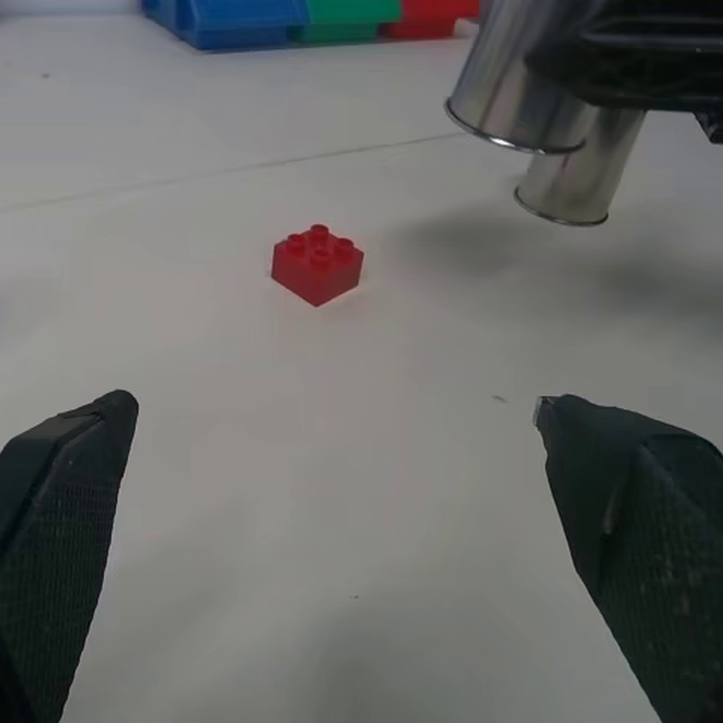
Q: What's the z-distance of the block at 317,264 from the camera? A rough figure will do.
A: 11 inches
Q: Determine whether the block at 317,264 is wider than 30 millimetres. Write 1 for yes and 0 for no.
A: 1
